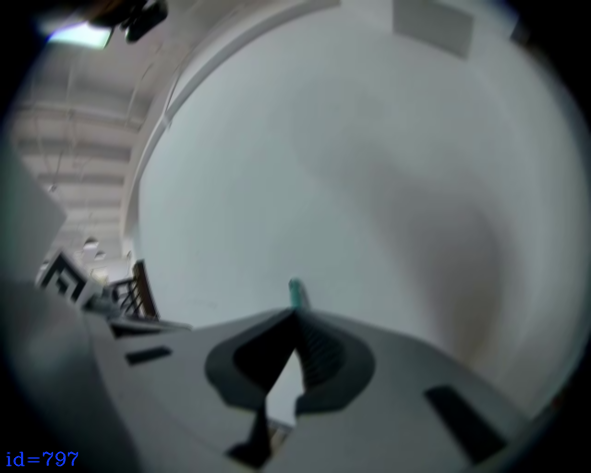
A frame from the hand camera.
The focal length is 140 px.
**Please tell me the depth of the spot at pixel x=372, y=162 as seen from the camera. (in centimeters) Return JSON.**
{"value_cm": 22.3}

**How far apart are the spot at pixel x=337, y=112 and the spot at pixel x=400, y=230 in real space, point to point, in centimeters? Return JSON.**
{"value_cm": 27.5}

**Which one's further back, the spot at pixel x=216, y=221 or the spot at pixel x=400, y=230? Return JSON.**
{"value": "spot at pixel x=216, y=221"}

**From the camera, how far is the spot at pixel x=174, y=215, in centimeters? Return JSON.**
{"value_cm": 54.4}

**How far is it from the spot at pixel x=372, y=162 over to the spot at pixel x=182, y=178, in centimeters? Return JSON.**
{"value_cm": 71.6}

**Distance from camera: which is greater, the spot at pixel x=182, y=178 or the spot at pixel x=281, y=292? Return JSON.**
{"value": "spot at pixel x=182, y=178"}

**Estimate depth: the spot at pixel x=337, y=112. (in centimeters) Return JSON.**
{"value_cm": 23.6}

